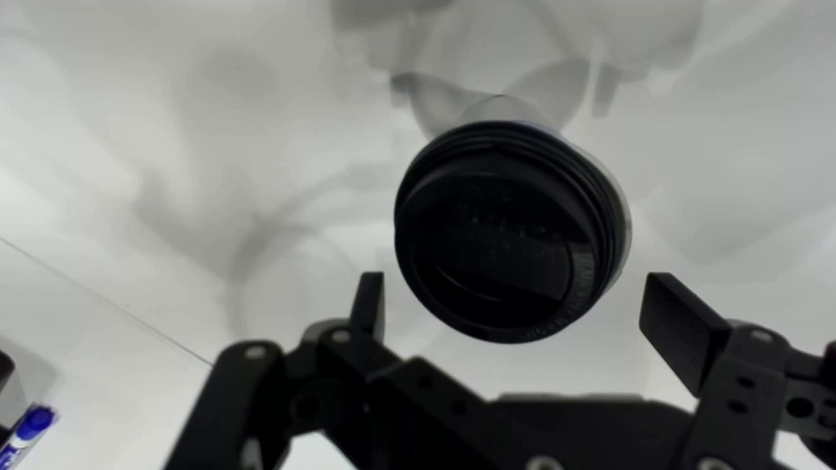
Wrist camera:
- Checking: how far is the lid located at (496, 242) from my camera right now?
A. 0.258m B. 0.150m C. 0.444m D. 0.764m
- B
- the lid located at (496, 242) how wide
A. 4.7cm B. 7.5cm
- B
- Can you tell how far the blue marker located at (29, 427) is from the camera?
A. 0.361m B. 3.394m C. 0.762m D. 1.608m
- A
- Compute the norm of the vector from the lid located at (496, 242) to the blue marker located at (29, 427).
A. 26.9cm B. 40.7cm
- B
